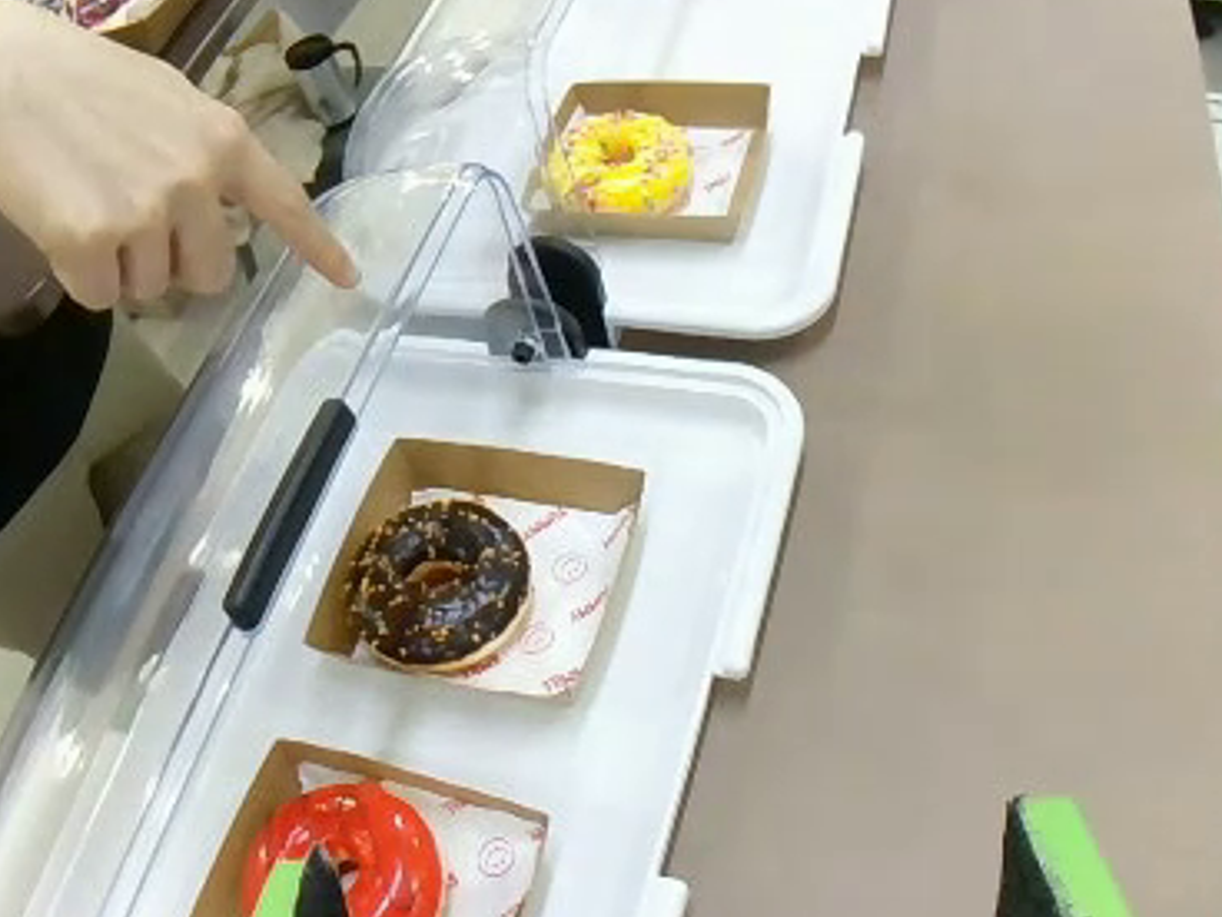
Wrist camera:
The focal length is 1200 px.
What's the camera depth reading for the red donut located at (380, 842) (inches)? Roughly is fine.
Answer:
Roughly 20 in
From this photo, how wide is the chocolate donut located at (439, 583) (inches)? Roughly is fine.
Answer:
Roughly 4 in
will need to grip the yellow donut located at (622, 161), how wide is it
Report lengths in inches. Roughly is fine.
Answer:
Roughly 3 in
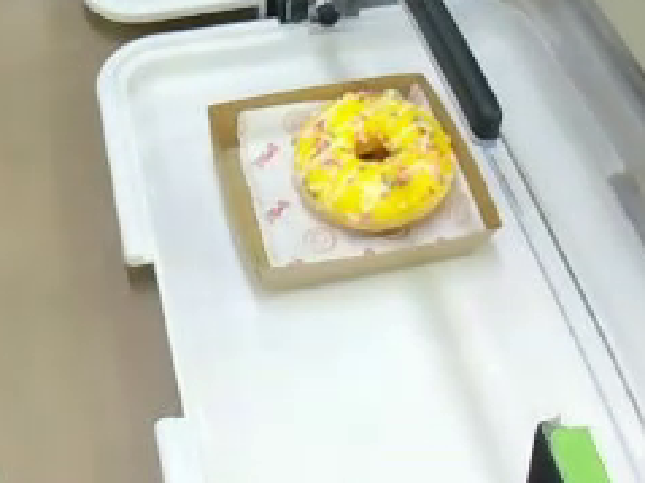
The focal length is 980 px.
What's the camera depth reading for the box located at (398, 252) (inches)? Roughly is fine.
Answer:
Roughly 21 in
